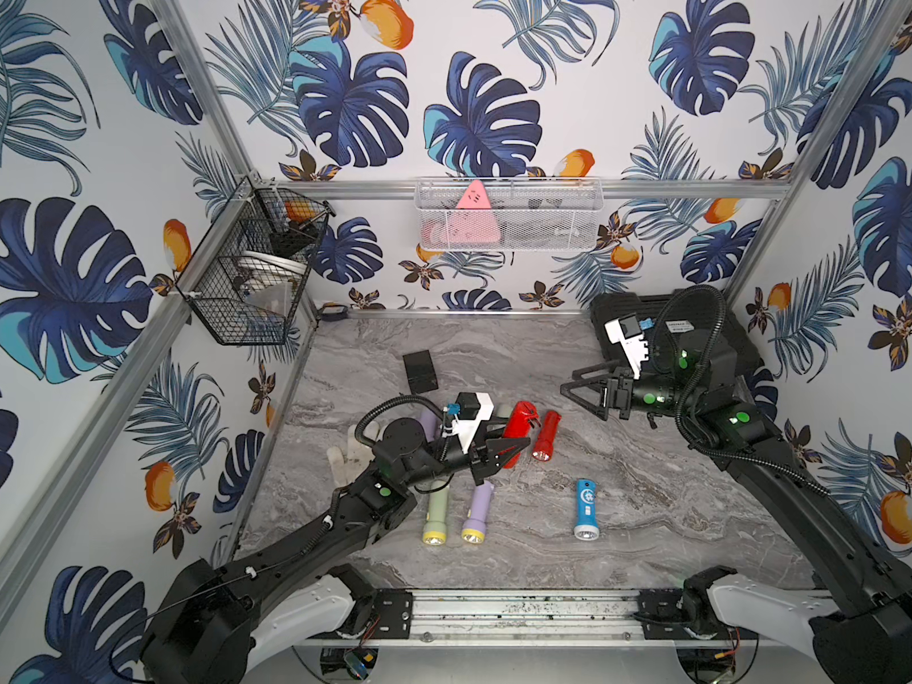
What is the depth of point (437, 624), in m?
0.76
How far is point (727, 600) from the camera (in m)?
0.61
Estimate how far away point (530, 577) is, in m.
0.80
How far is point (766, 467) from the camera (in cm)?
48.8
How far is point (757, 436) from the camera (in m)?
0.52
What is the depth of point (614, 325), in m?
0.62
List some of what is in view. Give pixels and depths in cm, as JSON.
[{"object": "aluminium base rail", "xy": [439, 617], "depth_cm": 76.9}, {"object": "small black box", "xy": [419, 366], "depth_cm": 107.4}, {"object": "blue flashlight", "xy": [586, 528], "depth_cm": 82.0}, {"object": "black tape roll", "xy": [332, 310], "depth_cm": 124.0}]
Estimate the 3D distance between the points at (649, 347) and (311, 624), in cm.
60.6
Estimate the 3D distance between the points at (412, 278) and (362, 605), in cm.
81.5
